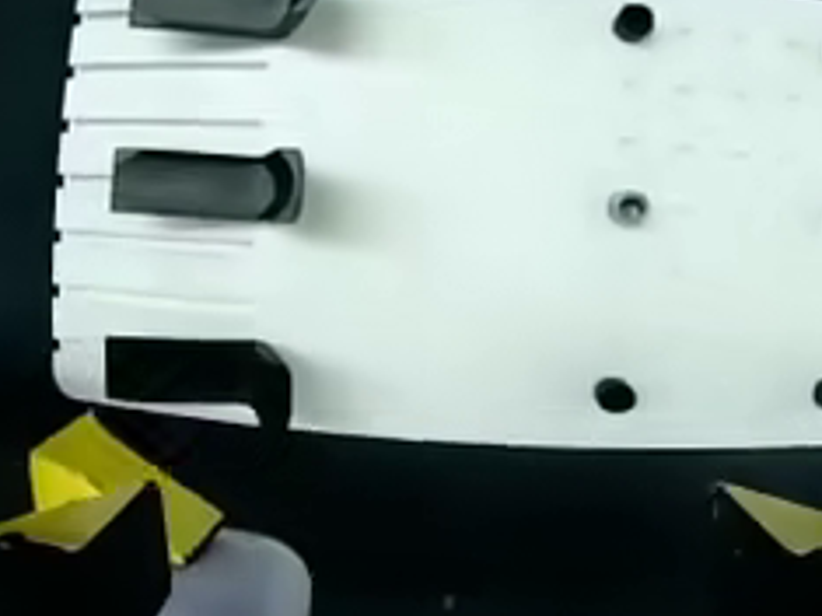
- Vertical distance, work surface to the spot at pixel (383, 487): 0cm.
